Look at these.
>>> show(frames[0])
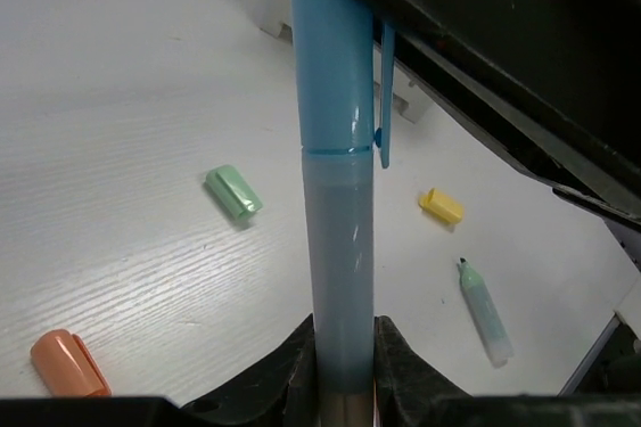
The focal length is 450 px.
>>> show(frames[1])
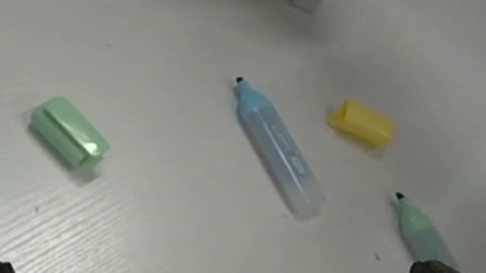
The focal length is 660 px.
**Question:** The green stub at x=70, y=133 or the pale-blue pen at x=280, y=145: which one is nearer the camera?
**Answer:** the green stub

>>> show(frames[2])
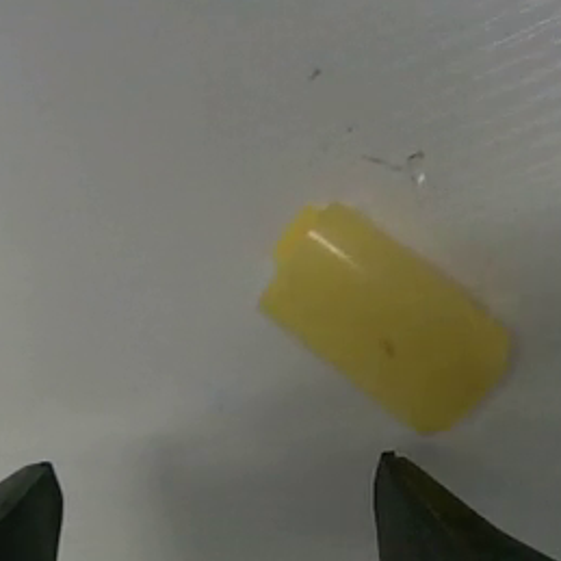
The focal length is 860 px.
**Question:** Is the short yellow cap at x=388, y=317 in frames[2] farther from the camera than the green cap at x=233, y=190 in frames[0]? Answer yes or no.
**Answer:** no

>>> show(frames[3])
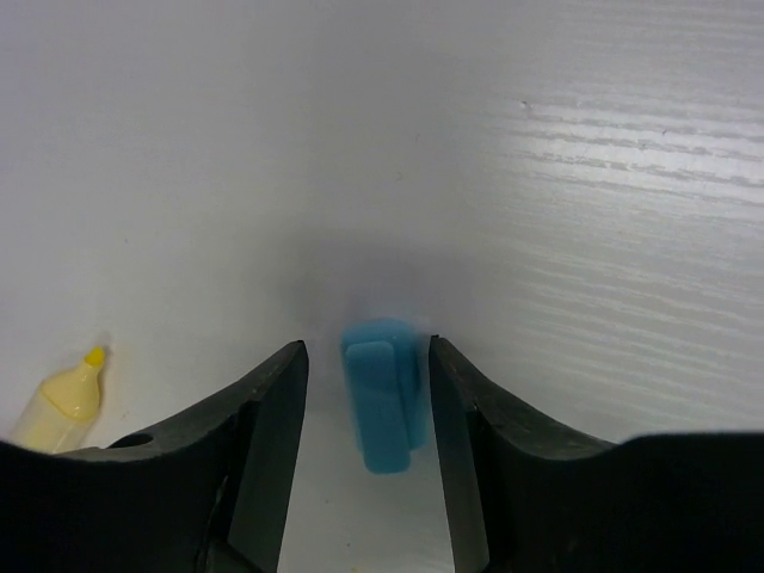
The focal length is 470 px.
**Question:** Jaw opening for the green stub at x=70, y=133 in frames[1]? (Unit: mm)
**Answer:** 25 mm

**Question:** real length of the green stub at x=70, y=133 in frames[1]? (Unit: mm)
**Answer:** 43 mm

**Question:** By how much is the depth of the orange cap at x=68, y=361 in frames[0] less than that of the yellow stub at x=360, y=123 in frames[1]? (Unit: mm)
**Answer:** 230 mm

